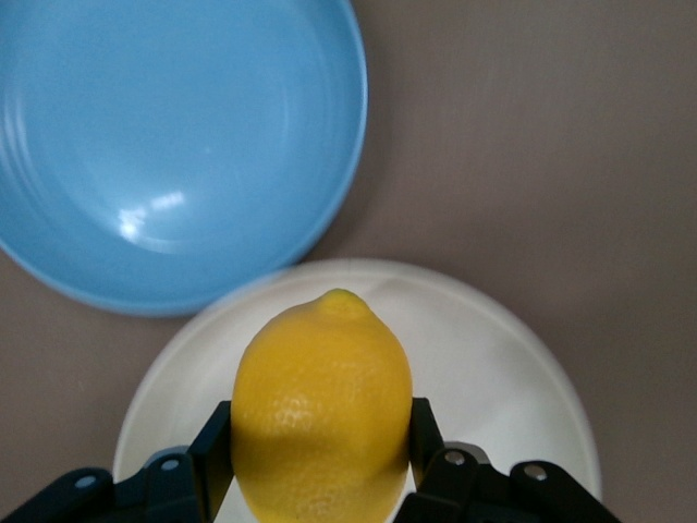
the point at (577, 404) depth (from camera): 21.8 centimetres.
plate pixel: (489, 360)
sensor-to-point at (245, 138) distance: 21.1 centimetres.
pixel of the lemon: (323, 409)
